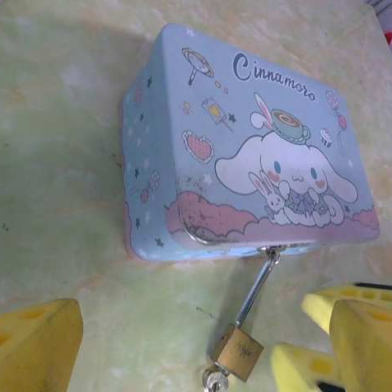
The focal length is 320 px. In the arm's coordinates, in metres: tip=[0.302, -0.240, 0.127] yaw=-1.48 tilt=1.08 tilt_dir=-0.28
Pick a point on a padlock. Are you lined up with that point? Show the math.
Padlock: pixel (236, 352)
Spot straight below the gripper: (91, 318)
Gap right in the picture ≈ 0.091 m
Gap up in the picture ≈ -0.015 m
Picture right, in the arm's axes = (cos(yaw), sin(yaw)) = (cos(-1.48), sin(-1.48)) = (0.091, -0.996)
Picture up, in the arm's axes = (-sin(yaw), cos(yaw)) = (0.996, 0.091)
Move = gap right × picture right + gap up × picture up = 0.091 × (0.091, -0.996) + (-0.015) × (0.996, 0.091) = (-0.007, -0.092) m
Target = tip + move = (0.302, -0.240) + (-0.007, -0.092) = (0.295, -0.332) m
Length of the move = √((-0.007)² + (-0.092)²) = 0.092 m
Lined up (within 0.02 m)? 0.092 ≥ 0.02, so no
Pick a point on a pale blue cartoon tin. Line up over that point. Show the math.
Pale blue cartoon tin: pixel (259, 136)
Spot straight below the gripper: (91, 318)
Gap right in the picture ≈ 0.062 m
Gap up in the picture ≈ 0.103 m
Picture right, in the arm's axes = (cos(yaw), sin(yaw)) = (cos(-1.48), sin(-1.48)) = (0.091, -0.996)
Picture up, in the arm's axes = (-sin(yaw), cos(yaw)) = (0.996, 0.091)
Move = gap right × picture right + gap up × picture up = 0.062 × (0.091, -0.996) + 0.103 × (0.996, 0.091) = (0.108, -0.052) m
Target = tip + move = (0.302, -0.240) + (0.108, -0.052) = (0.410, -0.292) m
Length of the move = √(0.108² + (-0.052)²) = 0.120 m
Lined up to begin with (within 0.02 m)? 0.120 ≥ 0.02, so no
